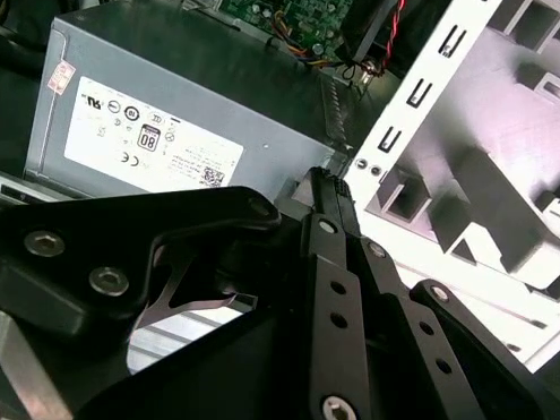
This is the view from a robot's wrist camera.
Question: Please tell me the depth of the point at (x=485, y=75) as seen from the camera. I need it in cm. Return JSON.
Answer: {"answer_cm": 33.6}

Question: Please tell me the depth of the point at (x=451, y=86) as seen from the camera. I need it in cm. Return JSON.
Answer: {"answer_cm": 34.3}

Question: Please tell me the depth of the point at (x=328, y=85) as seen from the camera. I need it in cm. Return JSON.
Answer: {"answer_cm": 30.9}

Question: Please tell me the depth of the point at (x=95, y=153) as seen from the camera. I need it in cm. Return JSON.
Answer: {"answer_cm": 21.6}

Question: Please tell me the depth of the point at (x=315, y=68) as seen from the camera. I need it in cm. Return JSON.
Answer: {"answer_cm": 33.2}

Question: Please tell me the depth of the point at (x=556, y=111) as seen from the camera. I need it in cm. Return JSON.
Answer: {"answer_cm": 34.7}

